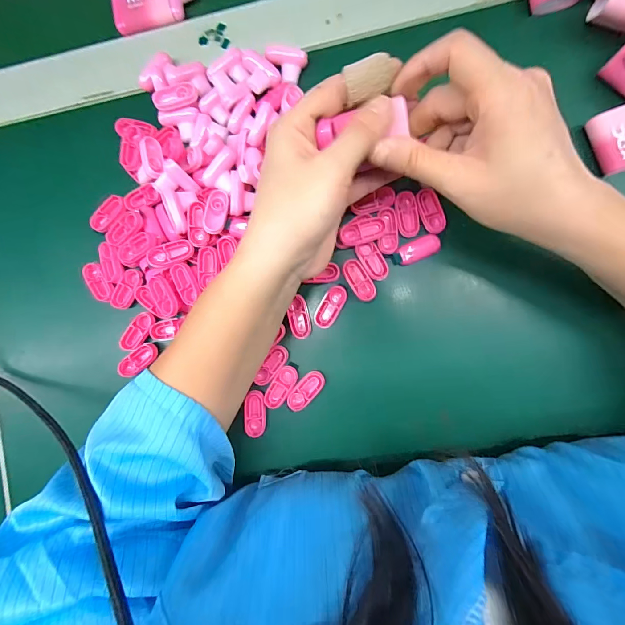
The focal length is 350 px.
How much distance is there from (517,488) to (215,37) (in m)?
0.397

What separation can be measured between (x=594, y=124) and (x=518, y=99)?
143 millimetres

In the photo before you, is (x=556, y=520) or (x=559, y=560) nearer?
(x=559, y=560)

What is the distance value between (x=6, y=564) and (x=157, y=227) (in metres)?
0.215

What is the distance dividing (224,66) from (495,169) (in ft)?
0.729

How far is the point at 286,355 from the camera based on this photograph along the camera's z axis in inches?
10.55

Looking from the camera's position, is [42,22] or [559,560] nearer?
[559,560]

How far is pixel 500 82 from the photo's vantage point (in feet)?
0.521

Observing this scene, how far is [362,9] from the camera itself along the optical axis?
26.7 centimetres

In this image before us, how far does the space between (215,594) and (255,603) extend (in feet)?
0.063

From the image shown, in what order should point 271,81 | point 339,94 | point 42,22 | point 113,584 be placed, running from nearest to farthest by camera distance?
point 113,584 → point 339,94 → point 271,81 → point 42,22

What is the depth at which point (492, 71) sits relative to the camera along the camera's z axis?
0.524 feet

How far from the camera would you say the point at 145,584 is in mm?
178

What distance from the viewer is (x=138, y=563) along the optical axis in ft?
0.598

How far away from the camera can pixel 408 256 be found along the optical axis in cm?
25.8

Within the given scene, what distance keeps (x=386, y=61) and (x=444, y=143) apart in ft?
0.201

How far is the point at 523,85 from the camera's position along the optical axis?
15.7 cm

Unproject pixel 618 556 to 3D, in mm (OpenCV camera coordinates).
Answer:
(143, 113, 171)

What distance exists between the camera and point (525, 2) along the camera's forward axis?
255 mm

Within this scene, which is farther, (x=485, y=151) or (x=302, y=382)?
(x=302, y=382)

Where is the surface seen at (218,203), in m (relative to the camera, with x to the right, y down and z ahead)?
(-0.072, -0.084, 0.260)

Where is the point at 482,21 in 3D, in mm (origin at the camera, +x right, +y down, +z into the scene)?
(136, -234, 267)

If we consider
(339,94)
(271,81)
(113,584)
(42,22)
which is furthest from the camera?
(42,22)
